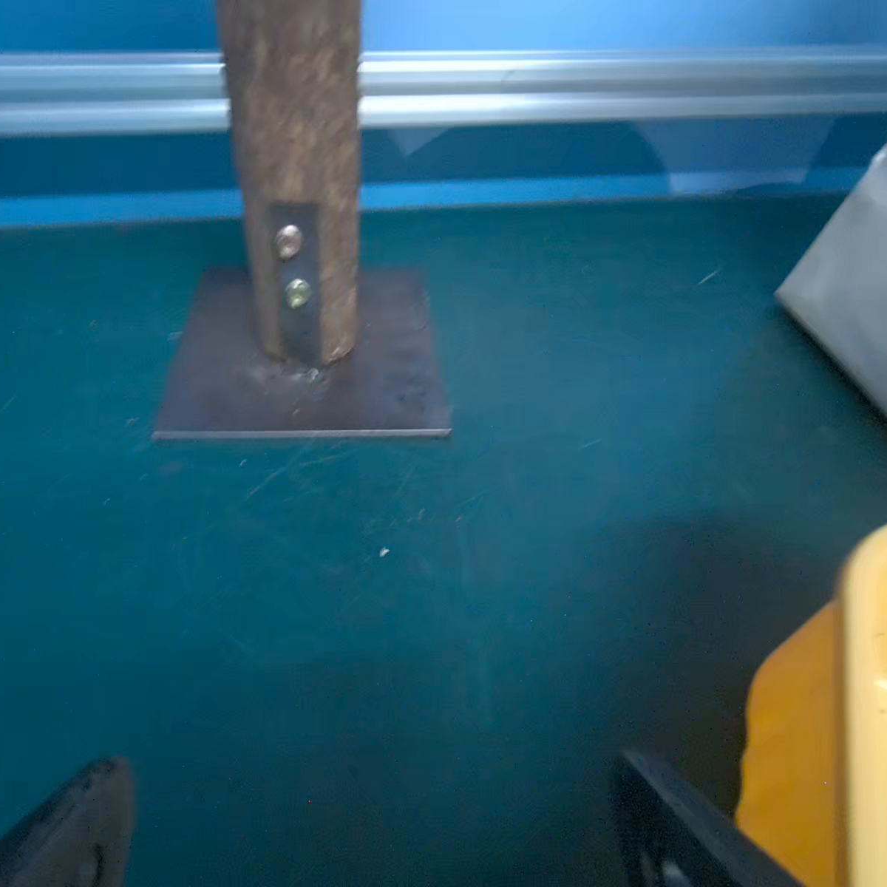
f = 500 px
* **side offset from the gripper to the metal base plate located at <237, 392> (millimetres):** left: 68
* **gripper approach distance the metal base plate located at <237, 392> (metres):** 0.170
